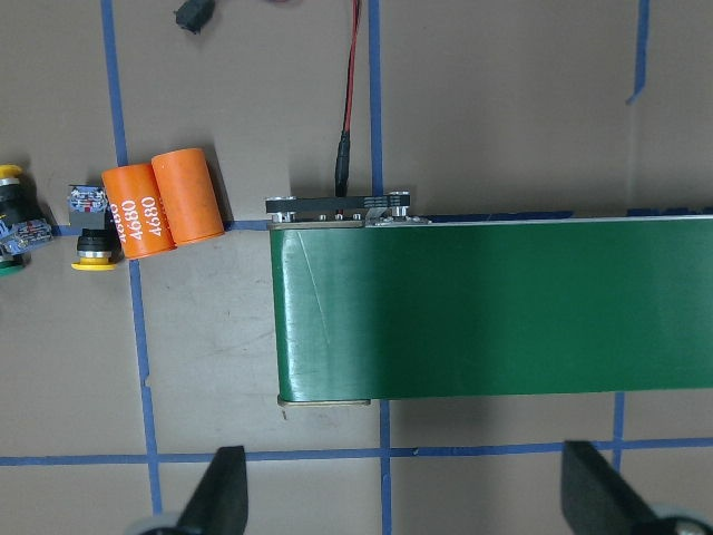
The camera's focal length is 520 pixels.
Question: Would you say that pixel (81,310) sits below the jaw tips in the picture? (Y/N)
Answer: N.

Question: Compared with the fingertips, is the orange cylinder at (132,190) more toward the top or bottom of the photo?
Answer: Top.

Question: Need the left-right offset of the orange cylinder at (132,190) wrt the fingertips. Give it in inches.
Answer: Left 8.4 inches.

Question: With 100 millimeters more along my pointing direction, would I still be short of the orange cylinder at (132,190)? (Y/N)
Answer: Y.

